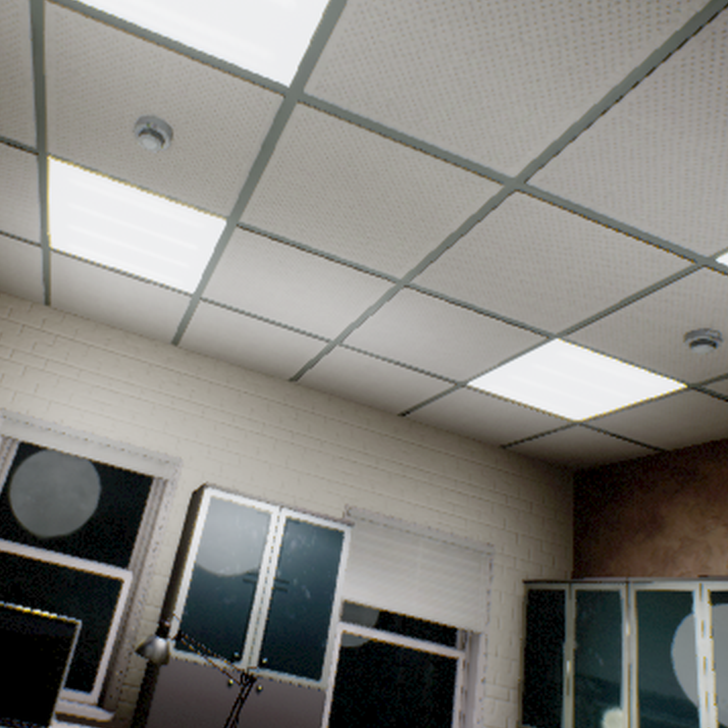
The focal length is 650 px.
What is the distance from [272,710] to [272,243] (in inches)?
112

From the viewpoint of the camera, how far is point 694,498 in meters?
5.11

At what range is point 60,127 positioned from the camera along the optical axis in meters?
2.82

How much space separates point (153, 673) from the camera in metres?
3.97

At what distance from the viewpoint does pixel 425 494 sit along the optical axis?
5.61m

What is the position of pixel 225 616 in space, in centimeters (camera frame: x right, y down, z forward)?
(-89, 160, 412)

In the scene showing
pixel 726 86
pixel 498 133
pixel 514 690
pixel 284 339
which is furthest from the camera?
pixel 514 690

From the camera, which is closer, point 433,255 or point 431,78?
point 431,78

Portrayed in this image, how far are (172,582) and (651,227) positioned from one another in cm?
356

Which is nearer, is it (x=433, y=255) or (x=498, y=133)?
(x=498, y=133)

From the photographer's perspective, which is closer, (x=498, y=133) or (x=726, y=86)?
(x=726, y=86)

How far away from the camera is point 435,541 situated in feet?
17.9

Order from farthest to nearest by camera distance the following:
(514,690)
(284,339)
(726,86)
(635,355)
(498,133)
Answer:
(514,690) > (284,339) > (635,355) > (498,133) > (726,86)

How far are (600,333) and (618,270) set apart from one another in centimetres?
66

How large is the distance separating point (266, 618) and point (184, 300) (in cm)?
215

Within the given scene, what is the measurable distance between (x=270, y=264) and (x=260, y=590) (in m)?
2.13

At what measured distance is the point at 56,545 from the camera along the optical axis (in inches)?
175

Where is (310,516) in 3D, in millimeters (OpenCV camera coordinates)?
(-388, 1055, 4559)

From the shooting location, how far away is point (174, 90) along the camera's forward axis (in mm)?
2540

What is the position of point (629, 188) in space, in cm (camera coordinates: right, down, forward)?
(105, -71, 278)

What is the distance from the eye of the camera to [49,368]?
4.61 metres

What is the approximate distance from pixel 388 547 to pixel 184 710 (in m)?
1.98

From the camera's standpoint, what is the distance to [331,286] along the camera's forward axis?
3830 mm
